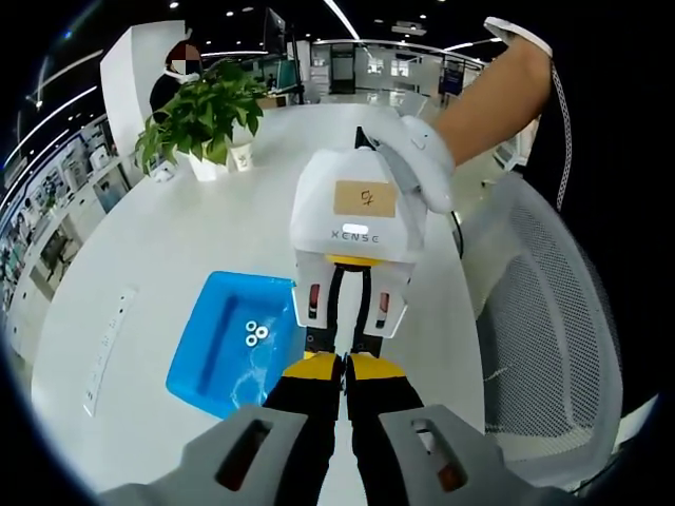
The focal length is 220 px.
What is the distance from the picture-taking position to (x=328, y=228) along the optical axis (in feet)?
0.299

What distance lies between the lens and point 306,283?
160 millimetres

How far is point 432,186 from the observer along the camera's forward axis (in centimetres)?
9.2

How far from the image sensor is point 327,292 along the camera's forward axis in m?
0.158

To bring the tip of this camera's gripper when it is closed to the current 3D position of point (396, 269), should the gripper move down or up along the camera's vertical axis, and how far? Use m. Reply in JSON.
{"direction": "up", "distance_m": 0.048}

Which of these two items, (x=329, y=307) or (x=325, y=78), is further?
(x=325, y=78)

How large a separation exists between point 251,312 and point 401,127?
0.888 ft

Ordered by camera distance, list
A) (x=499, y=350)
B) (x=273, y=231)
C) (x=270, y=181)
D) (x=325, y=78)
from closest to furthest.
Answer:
(x=499, y=350), (x=273, y=231), (x=270, y=181), (x=325, y=78)

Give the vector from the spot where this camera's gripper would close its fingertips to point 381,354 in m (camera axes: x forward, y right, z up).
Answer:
(0.120, 0.042, -0.057)

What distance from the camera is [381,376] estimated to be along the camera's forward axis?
0.264 ft

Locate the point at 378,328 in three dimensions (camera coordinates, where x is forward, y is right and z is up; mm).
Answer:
(154, 26, -54)

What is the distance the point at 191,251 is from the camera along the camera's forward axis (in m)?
0.353

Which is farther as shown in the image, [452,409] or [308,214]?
[452,409]

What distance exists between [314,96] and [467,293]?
11.196 feet

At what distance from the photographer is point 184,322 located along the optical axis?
255mm

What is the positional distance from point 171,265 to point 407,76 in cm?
586.8

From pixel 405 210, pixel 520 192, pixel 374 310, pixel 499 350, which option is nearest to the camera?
pixel 405 210

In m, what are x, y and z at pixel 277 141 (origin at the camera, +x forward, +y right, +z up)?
(0.740, -0.240, 0.424)

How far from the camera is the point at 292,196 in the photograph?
46.0 cm

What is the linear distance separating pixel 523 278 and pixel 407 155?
27.4 centimetres

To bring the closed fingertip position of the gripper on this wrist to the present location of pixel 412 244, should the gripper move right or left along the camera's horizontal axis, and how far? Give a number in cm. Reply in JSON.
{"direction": "right", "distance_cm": 2.8}

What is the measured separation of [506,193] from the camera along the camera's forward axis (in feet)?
0.892

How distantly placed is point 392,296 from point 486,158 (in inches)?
139.94

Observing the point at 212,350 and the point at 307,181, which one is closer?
the point at 307,181

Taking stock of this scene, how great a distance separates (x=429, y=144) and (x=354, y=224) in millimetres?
53

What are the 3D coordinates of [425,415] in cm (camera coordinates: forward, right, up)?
(5.0, 2.5, -4.9)

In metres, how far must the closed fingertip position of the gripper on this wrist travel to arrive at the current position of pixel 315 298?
0.056
